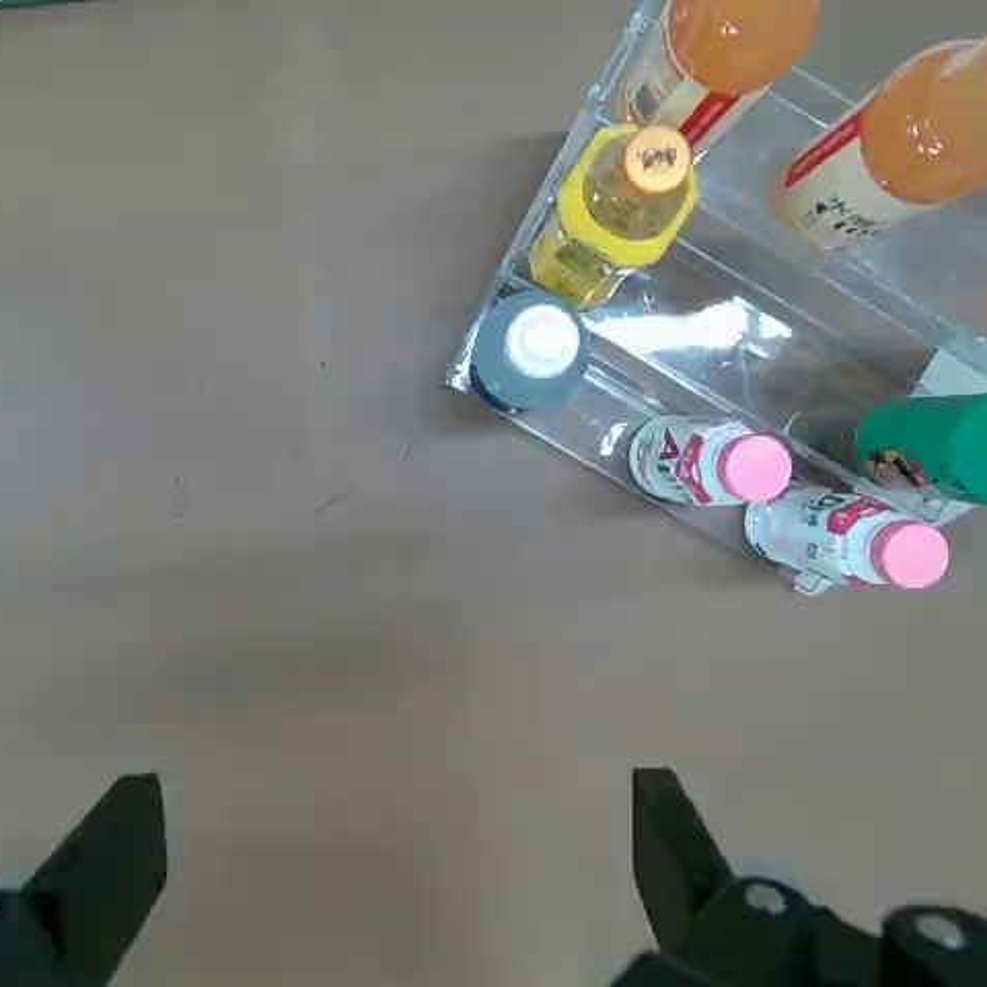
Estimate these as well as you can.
How far would my fingertips travel in a straight line to get to the paler yellow bottle seen at (626, 200)?

11.3 inches

How much should the hand move in the plane normal to the approach direction to point right at the orange bottle seen at (961, 112)?

8.0 inches right / 7.2 inches up

does the gripper need to shift left to line up with the small orange-brown cap seen at (659, 155)
Reply YES or NO.

NO

As viewed from the wrist camera, by how much is the small orange-brown cap seen at (659, 155) above or below the gripper's line?

7.0 inches up

Given the gripper's current pointing direction, how far ahead of the fingertips is the orange bottle seen at (961, 112)?

6.7 inches

The small orange-brown cap seen at (659, 155) — depth?

13.2 inches

